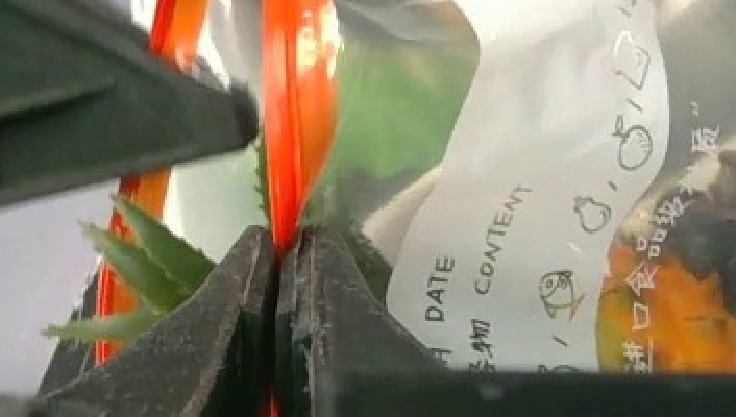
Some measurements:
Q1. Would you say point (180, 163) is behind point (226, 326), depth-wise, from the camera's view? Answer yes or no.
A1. yes

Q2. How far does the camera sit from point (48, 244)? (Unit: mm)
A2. roughly 830 millimetres

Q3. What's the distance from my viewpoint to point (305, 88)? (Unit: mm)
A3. roughly 138 millimetres

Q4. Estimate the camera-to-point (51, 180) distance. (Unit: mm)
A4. roughly 224 millimetres

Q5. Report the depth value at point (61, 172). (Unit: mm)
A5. roughly 225 millimetres

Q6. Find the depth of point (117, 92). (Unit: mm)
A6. roughly 219 millimetres

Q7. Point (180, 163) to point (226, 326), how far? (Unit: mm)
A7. roughly 129 millimetres

